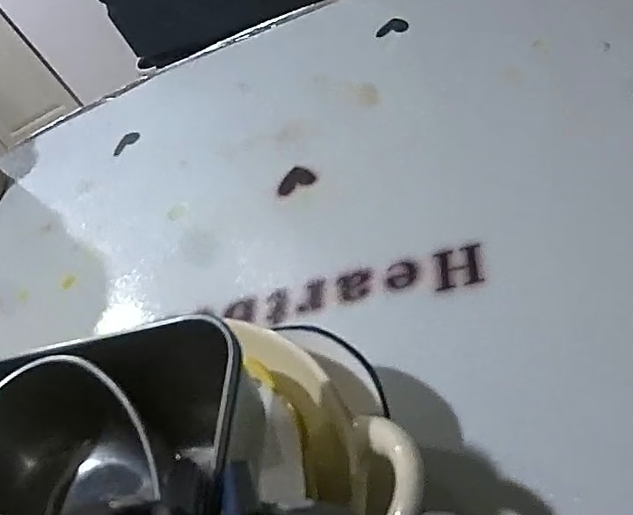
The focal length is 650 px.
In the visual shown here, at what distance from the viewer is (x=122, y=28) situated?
103.8 centimetres

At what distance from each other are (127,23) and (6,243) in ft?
1.983

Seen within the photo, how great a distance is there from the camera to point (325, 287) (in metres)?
0.346

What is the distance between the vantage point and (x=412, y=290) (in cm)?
32.0

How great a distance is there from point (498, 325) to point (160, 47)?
0.929m

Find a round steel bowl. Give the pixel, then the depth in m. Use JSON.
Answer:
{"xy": [44, 448], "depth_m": 0.214}

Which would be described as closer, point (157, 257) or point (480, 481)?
point (480, 481)

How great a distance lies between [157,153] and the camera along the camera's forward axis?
1.734 ft

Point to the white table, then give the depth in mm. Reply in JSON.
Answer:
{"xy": [607, 386], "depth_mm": 245}

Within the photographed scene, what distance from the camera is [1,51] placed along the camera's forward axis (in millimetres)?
2232

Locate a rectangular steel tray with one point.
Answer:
(185, 369)

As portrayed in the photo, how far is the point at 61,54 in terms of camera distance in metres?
2.205

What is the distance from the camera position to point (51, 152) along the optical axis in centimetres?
64.6

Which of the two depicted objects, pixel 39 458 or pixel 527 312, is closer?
pixel 39 458

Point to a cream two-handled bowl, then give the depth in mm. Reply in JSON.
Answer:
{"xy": [325, 422], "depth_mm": 196}

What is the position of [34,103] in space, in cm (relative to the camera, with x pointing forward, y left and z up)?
(243.0, 111.5, 64.8)

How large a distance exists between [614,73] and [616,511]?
0.258 m

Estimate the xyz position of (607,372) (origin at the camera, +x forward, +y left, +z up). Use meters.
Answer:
(0.249, -0.122, -0.044)

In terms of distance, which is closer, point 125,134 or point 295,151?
point 295,151

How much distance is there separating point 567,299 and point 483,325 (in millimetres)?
40

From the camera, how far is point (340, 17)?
1.804 feet
